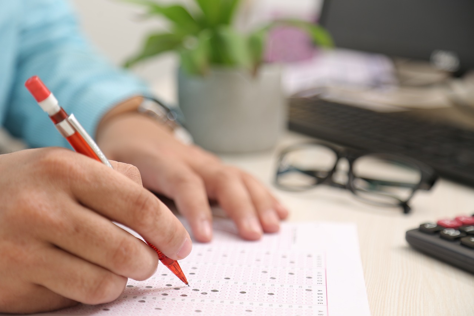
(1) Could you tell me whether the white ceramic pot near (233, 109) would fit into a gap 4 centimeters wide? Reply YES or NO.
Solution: NO.
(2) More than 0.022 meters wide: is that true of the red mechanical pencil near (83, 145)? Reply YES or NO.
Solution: NO.
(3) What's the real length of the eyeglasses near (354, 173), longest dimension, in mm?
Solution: 139
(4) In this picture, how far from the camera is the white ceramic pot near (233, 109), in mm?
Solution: 666
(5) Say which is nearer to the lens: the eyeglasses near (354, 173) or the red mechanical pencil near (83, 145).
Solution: red mechanical pencil
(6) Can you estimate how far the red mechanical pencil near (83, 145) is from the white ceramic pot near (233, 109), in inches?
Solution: 12.4
